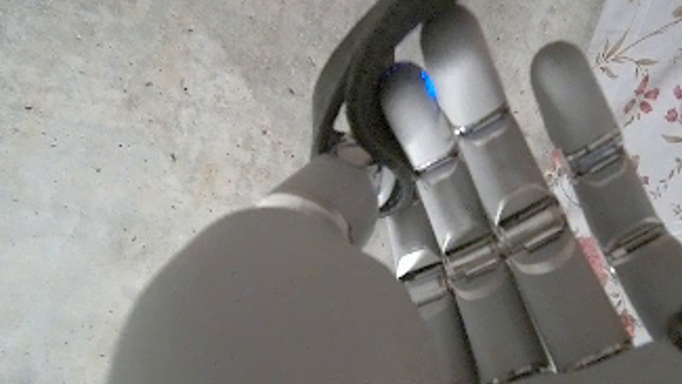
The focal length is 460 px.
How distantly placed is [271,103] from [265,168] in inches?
3.59

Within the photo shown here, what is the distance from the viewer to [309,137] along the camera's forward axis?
769mm

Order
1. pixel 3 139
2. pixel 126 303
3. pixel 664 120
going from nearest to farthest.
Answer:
pixel 664 120
pixel 3 139
pixel 126 303

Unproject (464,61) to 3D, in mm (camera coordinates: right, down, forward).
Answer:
(30, -28, 114)

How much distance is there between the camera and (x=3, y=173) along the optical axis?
668 millimetres

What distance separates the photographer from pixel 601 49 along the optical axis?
2.385ft

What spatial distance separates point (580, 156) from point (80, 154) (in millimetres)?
695

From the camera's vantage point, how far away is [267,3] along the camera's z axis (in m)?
0.698

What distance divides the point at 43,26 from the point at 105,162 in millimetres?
154

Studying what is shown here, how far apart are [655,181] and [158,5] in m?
0.680

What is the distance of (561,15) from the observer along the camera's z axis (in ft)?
2.732

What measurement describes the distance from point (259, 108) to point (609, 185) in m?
0.660

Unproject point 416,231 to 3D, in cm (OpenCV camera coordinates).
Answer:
(2.1, 1.0, 12.6)

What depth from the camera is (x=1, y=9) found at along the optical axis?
623mm

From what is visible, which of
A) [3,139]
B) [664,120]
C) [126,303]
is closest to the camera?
[664,120]

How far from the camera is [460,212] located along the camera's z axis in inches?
4.60

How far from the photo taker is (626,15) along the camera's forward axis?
2.284 feet

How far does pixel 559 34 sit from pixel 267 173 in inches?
22.56

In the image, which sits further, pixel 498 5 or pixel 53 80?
pixel 498 5

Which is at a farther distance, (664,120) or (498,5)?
(498,5)

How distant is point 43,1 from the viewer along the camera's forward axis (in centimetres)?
63.1

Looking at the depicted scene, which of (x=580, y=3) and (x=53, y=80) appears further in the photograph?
(x=580, y=3)

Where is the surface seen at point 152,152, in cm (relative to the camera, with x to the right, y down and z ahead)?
(-25.2, -4.4, 71.1)
